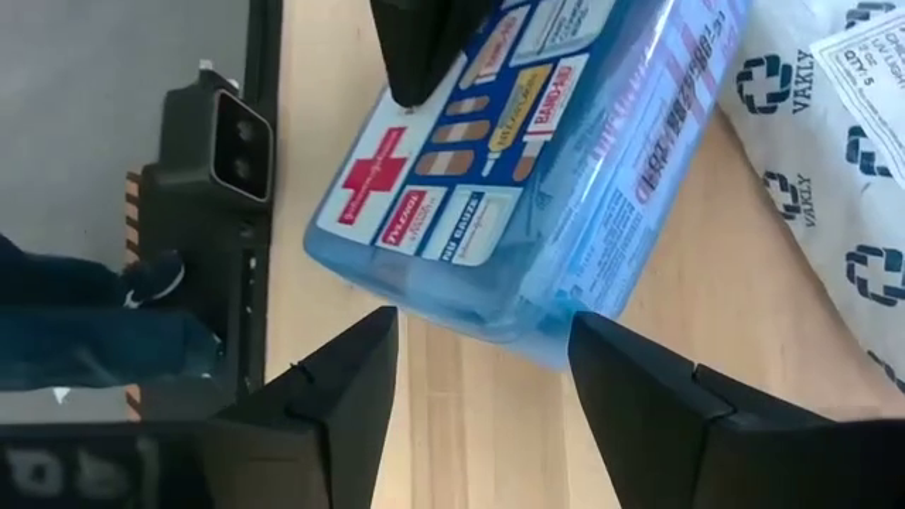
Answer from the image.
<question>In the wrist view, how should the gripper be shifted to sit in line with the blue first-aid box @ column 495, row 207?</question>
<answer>0.000 m left and 0.028 m up should do it.</answer>
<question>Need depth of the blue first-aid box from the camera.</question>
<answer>It's 0.111 m away.</answer>
